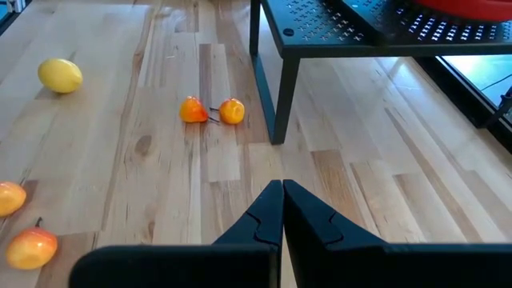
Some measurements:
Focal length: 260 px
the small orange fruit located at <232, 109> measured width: 31 mm.
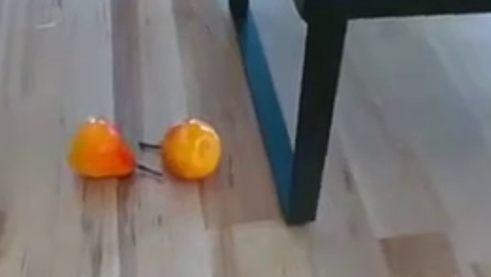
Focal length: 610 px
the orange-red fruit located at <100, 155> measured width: 31 mm.
